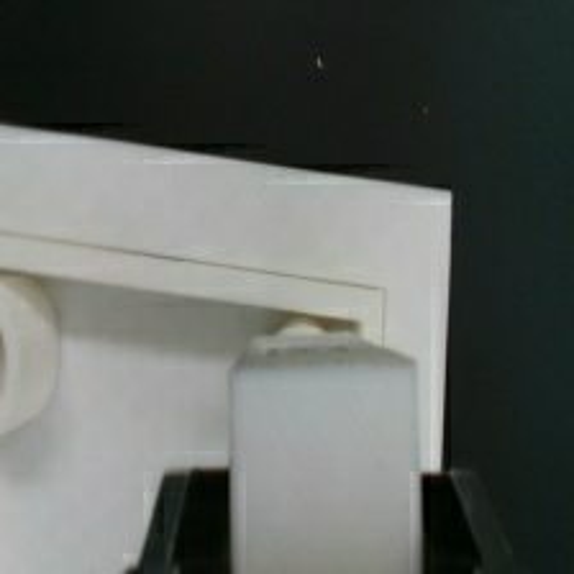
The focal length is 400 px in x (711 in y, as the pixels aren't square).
<question>What's the range from the camera to the surface at (x=231, y=198)?</question>
<answer>Approximately 5.3 in</answer>
<question>For this photo, is the surface at (x=531, y=32) or the surface at (x=436, y=442) closer to the camera?</question>
<answer>The surface at (x=436, y=442)</answer>
<question>I need to know which of the surface at (x=295, y=78) and the surface at (x=211, y=160) is farther from the camera.</question>
<answer>The surface at (x=295, y=78)</answer>
<question>need distance the surface at (x=231, y=198) to the surface at (x=436, y=442)</question>
<answer>Approximately 3.2 in</answer>
